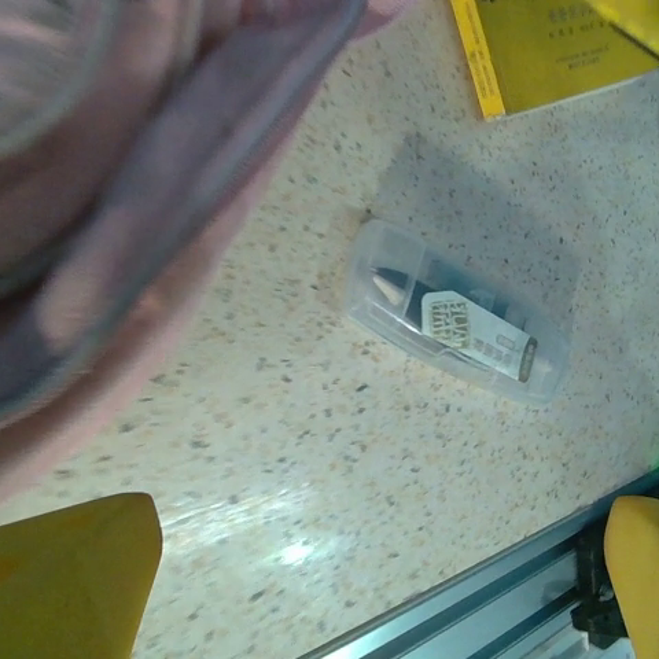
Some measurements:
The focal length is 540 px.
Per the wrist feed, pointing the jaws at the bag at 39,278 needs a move up.
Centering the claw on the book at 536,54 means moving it 73mm right and 75mm up.
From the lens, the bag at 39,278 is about 129mm away.
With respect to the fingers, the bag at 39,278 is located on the left.
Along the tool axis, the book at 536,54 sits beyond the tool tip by 221mm.
